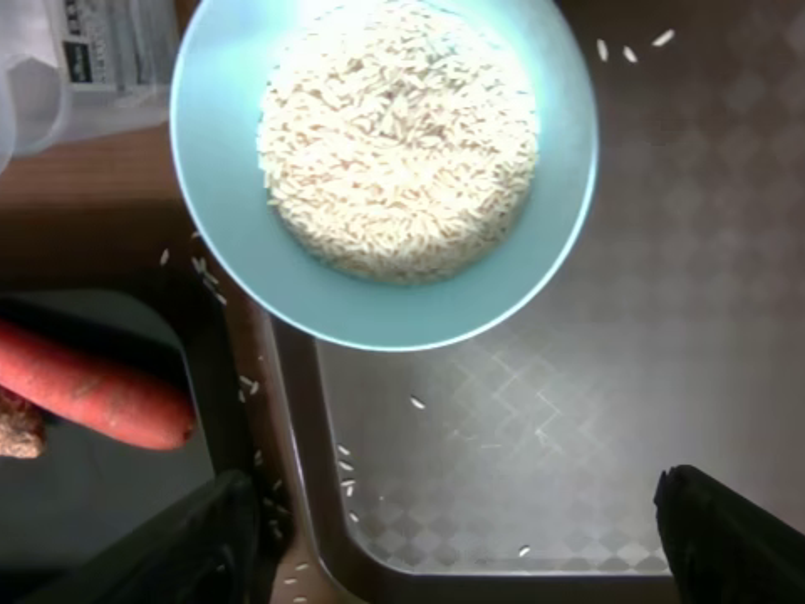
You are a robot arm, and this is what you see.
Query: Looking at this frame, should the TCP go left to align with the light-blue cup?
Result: yes
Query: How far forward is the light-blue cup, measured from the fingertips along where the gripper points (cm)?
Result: about 9.1 cm
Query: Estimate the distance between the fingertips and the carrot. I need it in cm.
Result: about 18.6 cm
